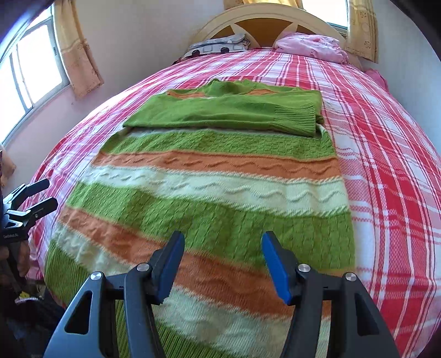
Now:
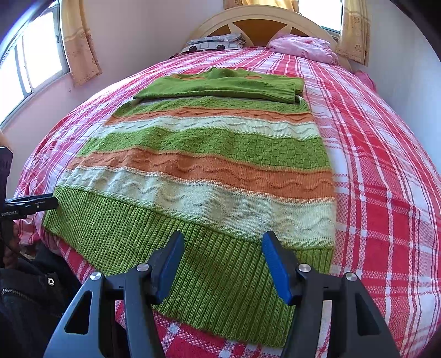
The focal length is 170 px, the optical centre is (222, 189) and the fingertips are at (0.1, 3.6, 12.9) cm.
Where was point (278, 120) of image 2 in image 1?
[294, 176]
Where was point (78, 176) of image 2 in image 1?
[67, 241]
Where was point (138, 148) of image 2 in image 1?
[117, 225]
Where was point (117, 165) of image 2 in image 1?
[100, 241]
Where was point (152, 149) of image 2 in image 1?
[132, 229]
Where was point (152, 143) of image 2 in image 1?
[132, 220]
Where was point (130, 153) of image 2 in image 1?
[110, 231]
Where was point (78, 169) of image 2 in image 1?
[67, 229]
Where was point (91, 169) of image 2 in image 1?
[77, 236]
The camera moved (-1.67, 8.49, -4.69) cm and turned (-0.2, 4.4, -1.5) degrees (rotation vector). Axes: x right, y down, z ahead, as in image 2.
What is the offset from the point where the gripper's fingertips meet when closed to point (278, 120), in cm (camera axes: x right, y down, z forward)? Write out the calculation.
Match in image 1: (294, 176)
Lens distortion: too large to triangulate
Depth ≈ 21.4 cm
Right of the camera ≈ 7.9 cm
Down from the camera ≈ -9.7 cm
From the fingertips = (right, down, depth) - fingertips = (7.9, -9.7, 21.4) - (0.1, 3.6, 12.9) = (7.8, -13.3, 8.5) cm
Would the fingertips close on that exact spot? no
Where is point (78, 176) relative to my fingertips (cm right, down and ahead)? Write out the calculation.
Match in image 1: (67, 241)
Lens distortion: too large to triangulate
Depth ≈ 18.6 cm
Right of the camera ≈ -21.4 cm
Down from the camera ≈ -1.9 cm
From the fingertips = (right, down, depth) - fingertips = (-21.4, -1.9, 18.6) - (0.1, 3.6, 12.9) = (-21.5, -5.5, 5.7) cm
Would the fingertips close on that exact spot? no
